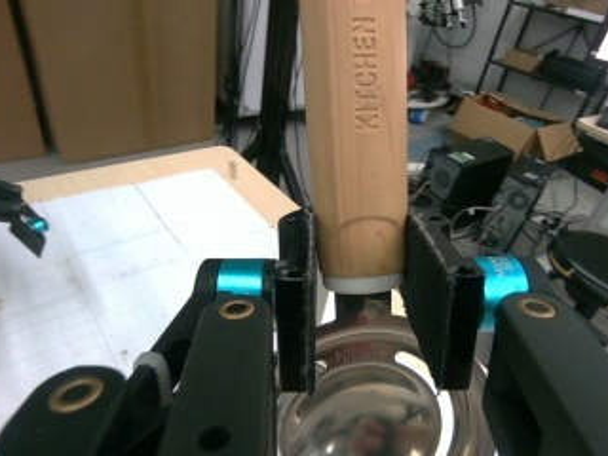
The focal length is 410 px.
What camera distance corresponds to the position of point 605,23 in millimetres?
1295

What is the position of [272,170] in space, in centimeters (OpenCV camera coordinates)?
(-11.5, -21.6, 154.3)

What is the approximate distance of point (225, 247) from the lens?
0.56 m

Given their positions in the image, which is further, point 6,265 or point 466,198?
point 466,198

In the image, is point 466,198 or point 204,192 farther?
point 466,198

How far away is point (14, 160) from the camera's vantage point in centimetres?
175.3

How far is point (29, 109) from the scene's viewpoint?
1.68 metres

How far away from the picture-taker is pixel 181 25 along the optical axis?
176.3 centimetres

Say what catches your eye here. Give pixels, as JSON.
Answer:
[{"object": "metal bowl", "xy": [371, 399]}]

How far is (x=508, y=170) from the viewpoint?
174.4 centimetres

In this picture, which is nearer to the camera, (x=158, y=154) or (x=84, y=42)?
(x=84, y=42)

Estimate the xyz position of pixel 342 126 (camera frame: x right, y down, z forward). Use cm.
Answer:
(0.8, -2.0, 8.0)

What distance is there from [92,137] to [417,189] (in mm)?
1416

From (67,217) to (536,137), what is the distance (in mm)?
2365

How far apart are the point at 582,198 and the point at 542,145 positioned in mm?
415

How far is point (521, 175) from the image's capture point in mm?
1590

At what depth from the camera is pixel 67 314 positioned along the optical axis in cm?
43.9

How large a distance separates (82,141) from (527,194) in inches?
72.18
